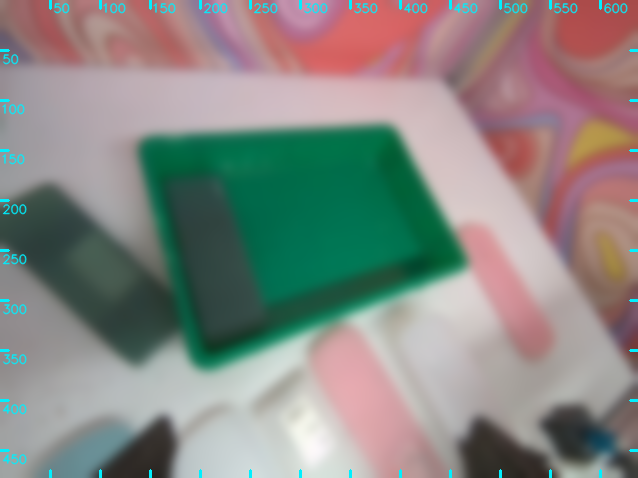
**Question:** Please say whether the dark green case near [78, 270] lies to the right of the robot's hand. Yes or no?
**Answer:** no

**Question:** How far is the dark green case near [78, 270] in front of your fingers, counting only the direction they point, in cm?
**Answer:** 19.6 cm

